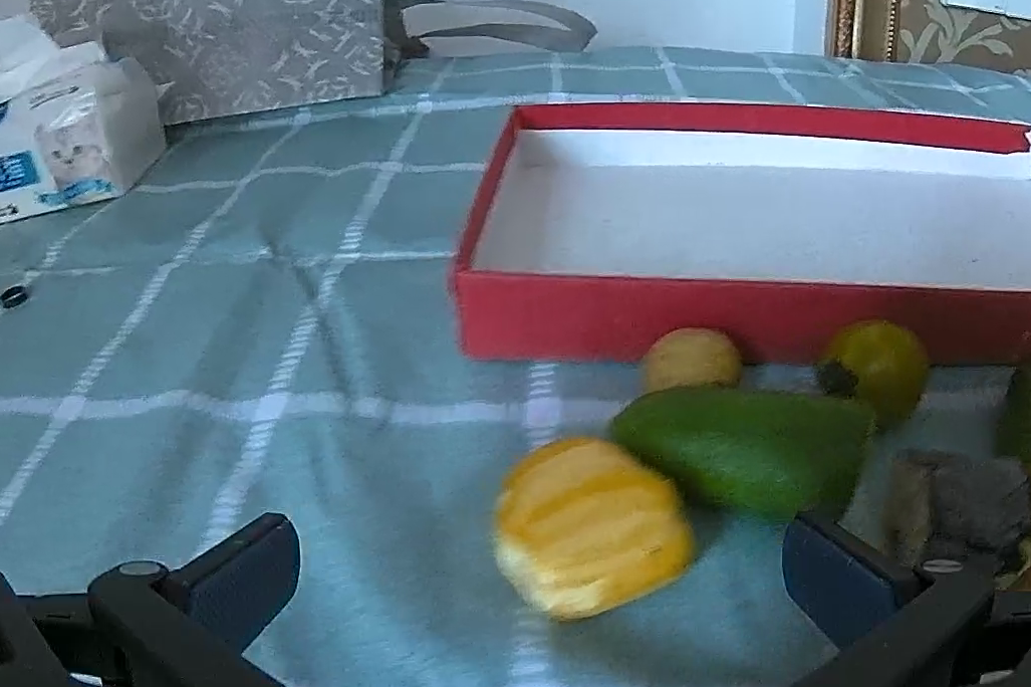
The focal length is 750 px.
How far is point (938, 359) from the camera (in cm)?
23.5
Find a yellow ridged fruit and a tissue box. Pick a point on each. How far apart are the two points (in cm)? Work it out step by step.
Yellow ridged fruit: at (591, 530), depth ≈ 16.6 cm
Tissue box: at (78, 136), depth ≈ 37.5 cm
Gap across the image ≈ 33.2 cm
Depth gap = 37.5 - 16.6 = 20.9 cm
Straight-line distance = √(gap across the image² + depth gap²) = √(33.2² + 20.9²) = 39.2 cm
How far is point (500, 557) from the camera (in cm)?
17.4
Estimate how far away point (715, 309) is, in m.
0.236
